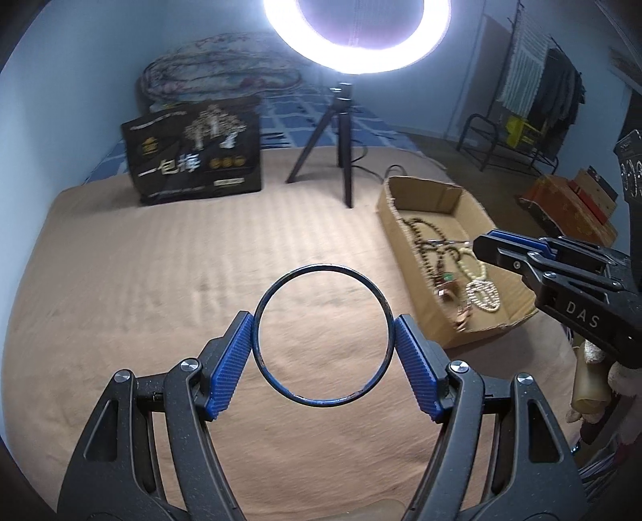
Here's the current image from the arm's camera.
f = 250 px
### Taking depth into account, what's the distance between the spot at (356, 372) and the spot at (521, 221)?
152.7 cm

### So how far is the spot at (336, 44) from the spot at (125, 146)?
35.8 cm

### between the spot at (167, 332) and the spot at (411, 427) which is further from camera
the spot at (167, 332)

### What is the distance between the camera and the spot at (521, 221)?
113.3 cm

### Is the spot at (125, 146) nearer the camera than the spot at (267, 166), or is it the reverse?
the spot at (125, 146)

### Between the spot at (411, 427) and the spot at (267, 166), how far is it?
48.3 cm

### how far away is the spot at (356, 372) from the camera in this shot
22.3 cm

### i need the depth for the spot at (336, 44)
25.2 cm

